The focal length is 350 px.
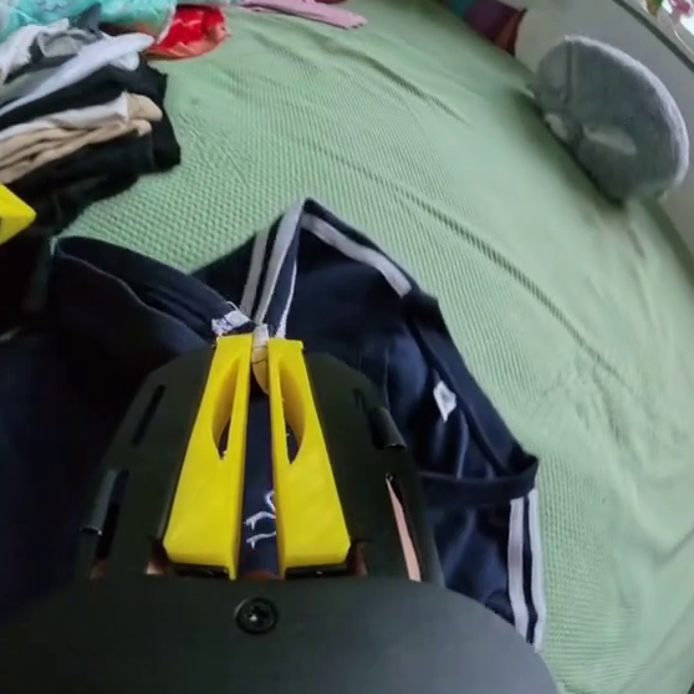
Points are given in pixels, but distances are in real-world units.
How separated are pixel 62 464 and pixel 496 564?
37.8 cm

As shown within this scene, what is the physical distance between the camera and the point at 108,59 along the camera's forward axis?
0.234 metres

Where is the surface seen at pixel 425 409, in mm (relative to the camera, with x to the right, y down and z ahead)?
(69, 53, 297)

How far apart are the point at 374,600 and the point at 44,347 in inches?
11.60

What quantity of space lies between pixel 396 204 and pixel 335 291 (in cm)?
17.8

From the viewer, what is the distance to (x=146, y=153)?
0.941 feet

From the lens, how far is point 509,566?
26.9 cm

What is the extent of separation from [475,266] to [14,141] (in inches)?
20.78

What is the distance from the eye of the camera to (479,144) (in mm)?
561

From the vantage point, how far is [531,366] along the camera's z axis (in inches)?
14.97

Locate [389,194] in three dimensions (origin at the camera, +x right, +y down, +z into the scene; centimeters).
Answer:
(5.8, -18.6, 40.9)

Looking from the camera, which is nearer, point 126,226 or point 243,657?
point 243,657

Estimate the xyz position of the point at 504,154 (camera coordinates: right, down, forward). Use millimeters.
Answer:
(313, -355, 581)

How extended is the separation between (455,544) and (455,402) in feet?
0.406

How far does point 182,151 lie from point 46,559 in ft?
1.460

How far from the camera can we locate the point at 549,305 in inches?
17.35

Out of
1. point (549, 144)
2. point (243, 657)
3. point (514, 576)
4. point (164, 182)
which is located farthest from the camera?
point (549, 144)

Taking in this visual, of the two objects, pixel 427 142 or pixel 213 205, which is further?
pixel 427 142

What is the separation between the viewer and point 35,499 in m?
0.180

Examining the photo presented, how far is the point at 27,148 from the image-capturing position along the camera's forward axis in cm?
21.2

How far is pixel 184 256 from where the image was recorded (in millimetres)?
291

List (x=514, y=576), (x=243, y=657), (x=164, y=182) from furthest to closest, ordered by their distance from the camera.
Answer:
(x=164, y=182), (x=514, y=576), (x=243, y=657)
